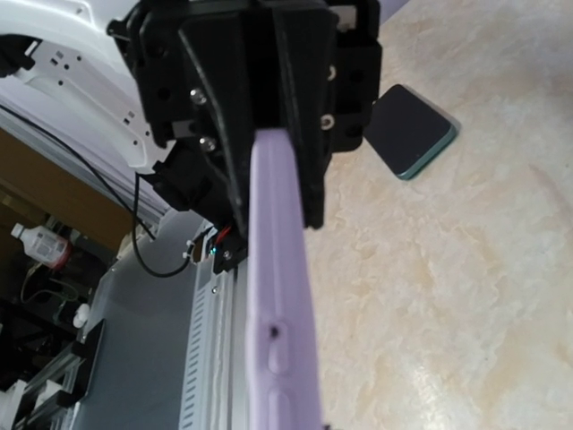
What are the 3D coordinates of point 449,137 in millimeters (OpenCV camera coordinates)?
(151, -70, 395)

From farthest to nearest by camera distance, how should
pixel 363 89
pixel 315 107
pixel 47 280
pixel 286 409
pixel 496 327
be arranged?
pixel 47 280 → pixel 496 327 → pixel 363 89 → pixel 315 107 → pixel 286 409

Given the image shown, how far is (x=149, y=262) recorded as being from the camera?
823mm

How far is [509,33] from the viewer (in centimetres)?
41.4

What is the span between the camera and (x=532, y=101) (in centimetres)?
34.8

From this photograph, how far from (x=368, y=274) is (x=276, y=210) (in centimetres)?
30.3

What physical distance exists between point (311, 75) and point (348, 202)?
13.45 inches

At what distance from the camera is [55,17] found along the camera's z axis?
304mm

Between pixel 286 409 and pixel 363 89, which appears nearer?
pixel 286 409

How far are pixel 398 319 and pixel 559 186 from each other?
152 millimetres

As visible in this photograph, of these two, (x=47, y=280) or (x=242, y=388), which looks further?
(x=47, y=280)

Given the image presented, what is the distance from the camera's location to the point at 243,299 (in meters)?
0.517

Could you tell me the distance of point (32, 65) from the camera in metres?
0.409

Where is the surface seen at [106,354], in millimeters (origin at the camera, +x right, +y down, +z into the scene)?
(-306, 242, 747)

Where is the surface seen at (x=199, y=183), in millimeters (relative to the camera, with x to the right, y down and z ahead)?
(-107, -41, 584)

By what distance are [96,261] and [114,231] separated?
781 mm

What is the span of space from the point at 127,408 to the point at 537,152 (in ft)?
1.886

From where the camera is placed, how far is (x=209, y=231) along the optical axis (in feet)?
2.244

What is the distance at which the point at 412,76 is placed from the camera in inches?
20.05

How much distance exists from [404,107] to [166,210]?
0.590 metres

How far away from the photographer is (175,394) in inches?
20.09

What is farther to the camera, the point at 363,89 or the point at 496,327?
the point at 496,327

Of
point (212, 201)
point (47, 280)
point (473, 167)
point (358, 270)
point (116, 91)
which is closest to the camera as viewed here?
point (473, 167)
